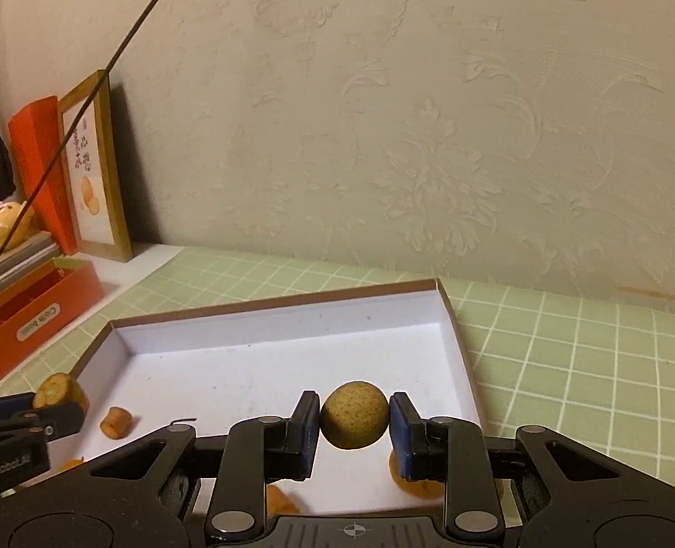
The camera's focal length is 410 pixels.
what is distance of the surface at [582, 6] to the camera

256 mm

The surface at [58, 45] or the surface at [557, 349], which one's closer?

the surface at [557, 349]

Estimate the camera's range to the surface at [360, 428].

117 mm

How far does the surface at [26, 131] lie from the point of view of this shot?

706 mm

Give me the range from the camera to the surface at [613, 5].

238 mm

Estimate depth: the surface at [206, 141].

566 mm

